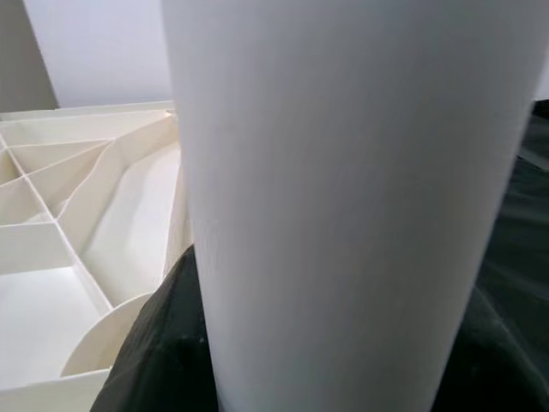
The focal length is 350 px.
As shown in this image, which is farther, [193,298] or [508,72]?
[193,298]

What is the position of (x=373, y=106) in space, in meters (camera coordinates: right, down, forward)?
(0.012, -0.012, 0.043)

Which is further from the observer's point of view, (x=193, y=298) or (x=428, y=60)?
(x=193, y=298)

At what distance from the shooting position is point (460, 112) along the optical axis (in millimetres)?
43

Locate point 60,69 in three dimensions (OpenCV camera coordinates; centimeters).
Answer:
(-31.9, -19.7, 51.4)

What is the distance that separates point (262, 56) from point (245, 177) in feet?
0.054

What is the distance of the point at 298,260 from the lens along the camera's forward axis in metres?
0.052

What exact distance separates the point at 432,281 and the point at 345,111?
3.1 cm

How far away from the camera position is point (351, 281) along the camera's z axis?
5.2cm

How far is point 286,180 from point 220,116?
0.013m

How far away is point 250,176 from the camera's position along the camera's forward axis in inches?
1.95

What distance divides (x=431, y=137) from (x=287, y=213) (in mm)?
21

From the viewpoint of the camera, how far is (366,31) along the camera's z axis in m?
0.040

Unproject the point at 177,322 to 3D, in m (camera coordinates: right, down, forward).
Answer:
(-0.017, 0.021, 0.059)

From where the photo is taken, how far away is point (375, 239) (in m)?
0.049

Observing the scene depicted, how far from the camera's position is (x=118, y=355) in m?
0.061

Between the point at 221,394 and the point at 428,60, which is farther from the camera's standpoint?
the point at 221,394

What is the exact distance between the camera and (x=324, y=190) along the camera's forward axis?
0.154ft

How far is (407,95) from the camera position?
4.2 cm

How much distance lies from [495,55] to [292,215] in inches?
1.27

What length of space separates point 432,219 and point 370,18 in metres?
0.028
